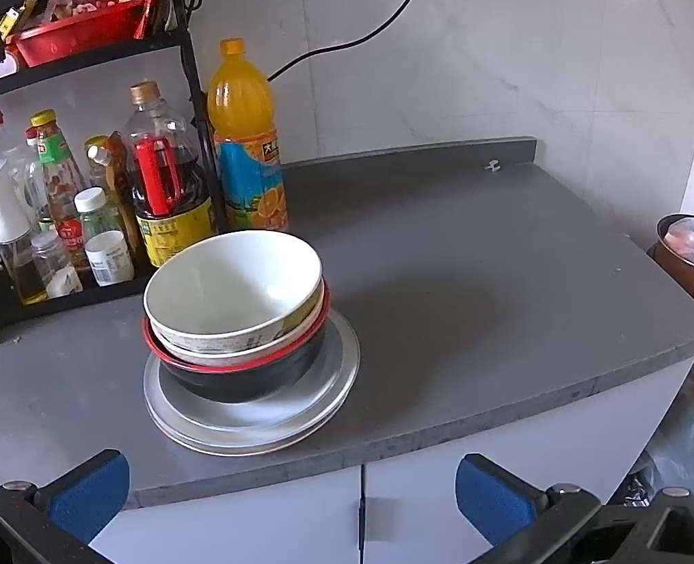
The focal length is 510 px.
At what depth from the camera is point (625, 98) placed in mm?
948

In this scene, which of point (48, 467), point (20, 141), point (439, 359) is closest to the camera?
point (48, 467)

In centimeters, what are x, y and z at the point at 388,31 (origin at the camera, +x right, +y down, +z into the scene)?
(7.6, -41.0, 76.0)

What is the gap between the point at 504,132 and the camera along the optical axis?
926mm

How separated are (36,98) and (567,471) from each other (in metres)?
0.965

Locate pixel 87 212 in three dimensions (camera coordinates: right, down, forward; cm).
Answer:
(-33.0, -9.7, 59.2)

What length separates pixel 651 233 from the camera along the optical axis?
1.211m

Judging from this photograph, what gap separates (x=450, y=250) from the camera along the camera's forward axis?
0.707 meters

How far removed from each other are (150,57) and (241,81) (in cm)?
20.6

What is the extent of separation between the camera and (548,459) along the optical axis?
600 mm

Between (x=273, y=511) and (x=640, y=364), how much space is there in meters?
0.456

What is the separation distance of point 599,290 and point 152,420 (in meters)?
0.576

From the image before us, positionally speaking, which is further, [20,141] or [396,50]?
[396,50]

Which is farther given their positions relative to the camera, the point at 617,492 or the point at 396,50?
the point at 617,492

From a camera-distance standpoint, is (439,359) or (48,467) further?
(439,359)

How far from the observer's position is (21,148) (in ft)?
2.039

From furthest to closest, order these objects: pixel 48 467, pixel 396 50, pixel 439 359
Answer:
pixel 396 50 > pixel 439 359 > pixel 48 467

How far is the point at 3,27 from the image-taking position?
1.633 feet

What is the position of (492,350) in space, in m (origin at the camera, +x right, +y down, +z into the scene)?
(0.162, 0.073, 0.545)

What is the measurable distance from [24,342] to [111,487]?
1.956 feet

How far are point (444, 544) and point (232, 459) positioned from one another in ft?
1.343

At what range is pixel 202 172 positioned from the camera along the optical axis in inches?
24.46

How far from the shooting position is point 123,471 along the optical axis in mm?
117
